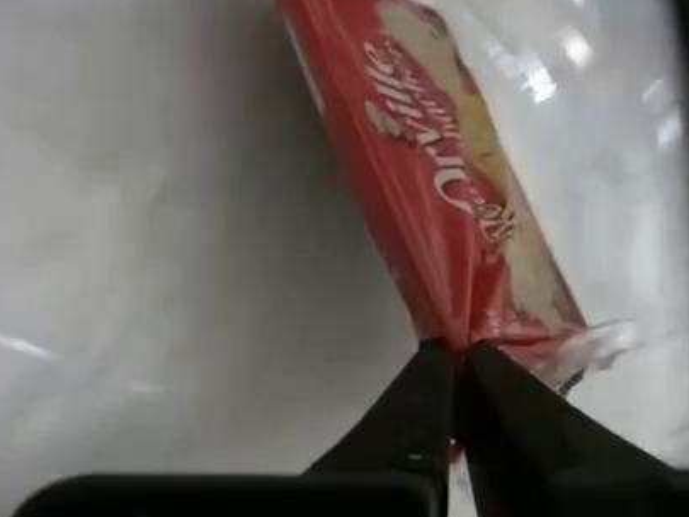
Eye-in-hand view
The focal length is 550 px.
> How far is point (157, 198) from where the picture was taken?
0.13 m
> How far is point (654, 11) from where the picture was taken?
0.53 m
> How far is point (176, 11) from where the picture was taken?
0.15 m
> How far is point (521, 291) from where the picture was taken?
0.12 m
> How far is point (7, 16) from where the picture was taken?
0.12 m
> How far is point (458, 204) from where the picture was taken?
0.12 m
